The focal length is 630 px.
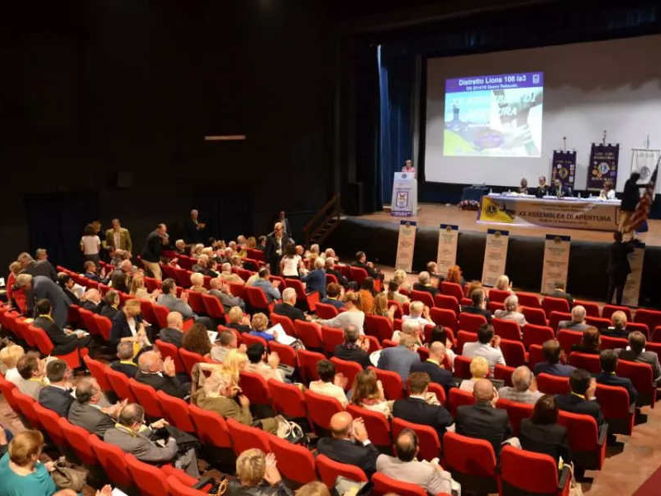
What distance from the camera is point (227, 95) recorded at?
15690 millimetres

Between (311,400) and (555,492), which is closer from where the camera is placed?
(555,492)

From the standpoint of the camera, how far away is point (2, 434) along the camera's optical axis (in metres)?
4.45

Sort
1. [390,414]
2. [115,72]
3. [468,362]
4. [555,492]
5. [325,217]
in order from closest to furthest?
[555,492] → [390,414] → [468,362] → [115,72] → [325,217]

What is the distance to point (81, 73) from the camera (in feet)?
44.0

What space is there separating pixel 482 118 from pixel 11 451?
15.8 m

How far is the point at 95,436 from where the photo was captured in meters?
4.38

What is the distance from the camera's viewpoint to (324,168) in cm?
1781

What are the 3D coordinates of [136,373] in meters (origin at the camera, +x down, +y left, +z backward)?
(1.13, 1.74, -5.67)

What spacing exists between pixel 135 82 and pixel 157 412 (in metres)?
10.7

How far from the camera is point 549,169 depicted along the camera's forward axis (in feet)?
55.4

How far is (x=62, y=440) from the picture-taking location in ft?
15.9

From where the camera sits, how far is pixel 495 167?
58.2ft

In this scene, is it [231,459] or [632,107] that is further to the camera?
[632,107]

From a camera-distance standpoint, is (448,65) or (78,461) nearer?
(78,461)

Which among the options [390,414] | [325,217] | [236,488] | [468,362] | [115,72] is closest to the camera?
[236,488]

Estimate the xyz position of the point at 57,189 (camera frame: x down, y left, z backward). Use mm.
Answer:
(-1245, 5838, -13448)

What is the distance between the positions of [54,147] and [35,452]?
1094 centimetres

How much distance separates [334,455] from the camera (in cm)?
418

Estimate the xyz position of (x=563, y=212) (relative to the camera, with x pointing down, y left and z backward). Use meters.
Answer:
(-0.78, -5.17, -14.12)

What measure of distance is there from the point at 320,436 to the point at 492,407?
163 cm

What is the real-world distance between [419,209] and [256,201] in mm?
4780

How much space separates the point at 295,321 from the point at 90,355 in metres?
2.73
